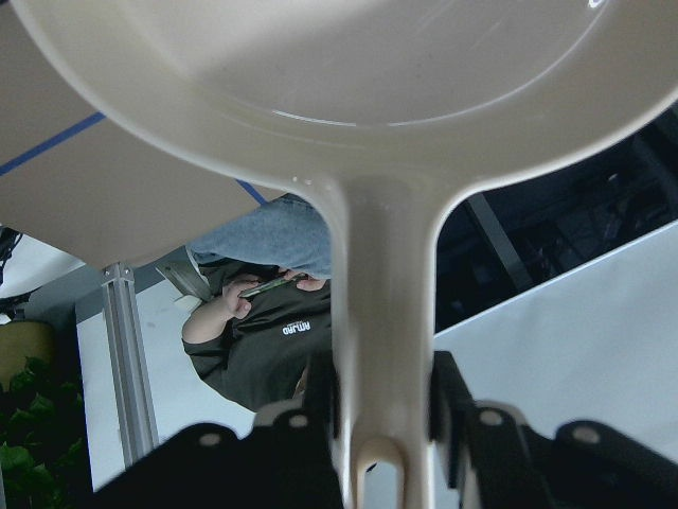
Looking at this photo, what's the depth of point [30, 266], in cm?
72.7 centimetres
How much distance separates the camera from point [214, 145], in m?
0.151 metres
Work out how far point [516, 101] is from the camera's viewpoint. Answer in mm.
189 millimetres
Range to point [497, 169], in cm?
14.6 centimetres
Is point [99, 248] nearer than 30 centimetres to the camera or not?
no
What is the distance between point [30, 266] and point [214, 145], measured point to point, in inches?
28.3 inches
